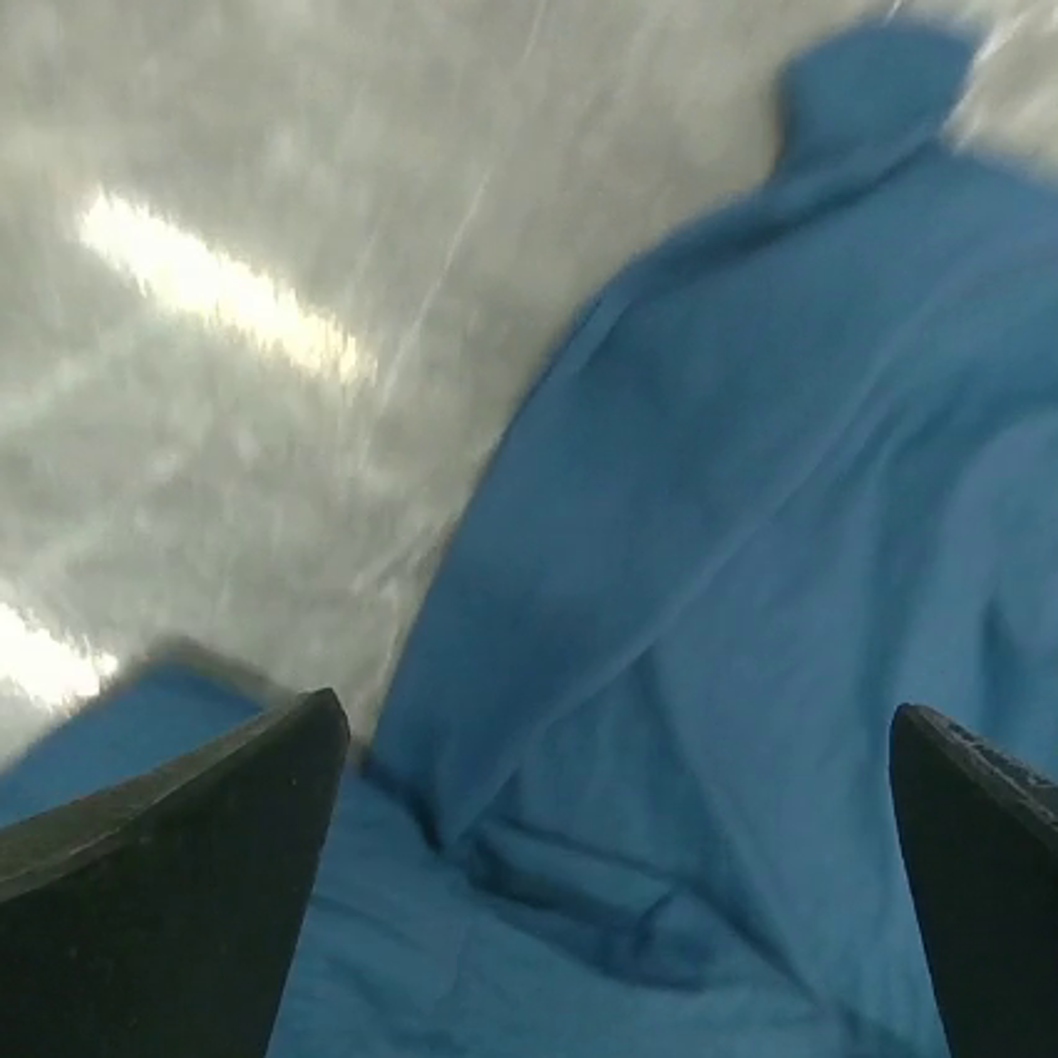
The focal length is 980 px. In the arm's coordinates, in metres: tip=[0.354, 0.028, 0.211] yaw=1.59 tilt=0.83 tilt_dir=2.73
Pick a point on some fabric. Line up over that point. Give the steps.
Fabric: pixel (895, 440)
Where the gripper would land: (399, 577)
Gap right in the image ≈ 0.191 m
Gap up in the image ≈ 0.047 m
Image right, in the arm's axes = (cos(yaw), sin(yaw)) = (cos(1.59), sin(1.59)) = (-0.019, 1.000)
Image up, in the arm's axes = (-sin(yaw), cos(yaw)) = (-1.000, -0.019)
Move = gap right · image right + gap up · image up = 0.191 · (-0.019, 1.000) + 0.047 · (-1.000, -0.019) = (-0.051, 0.190) m
Target = tip + move = (0.354, 0.028) + (-0.051, 0.190) = (0.303, 0.218) m
Length of the move = √((-0.051)² + 0.190²) = 0.197 m
Lined up before the move (within 0.02 m)? 0.197 ≥ 0.02, so no
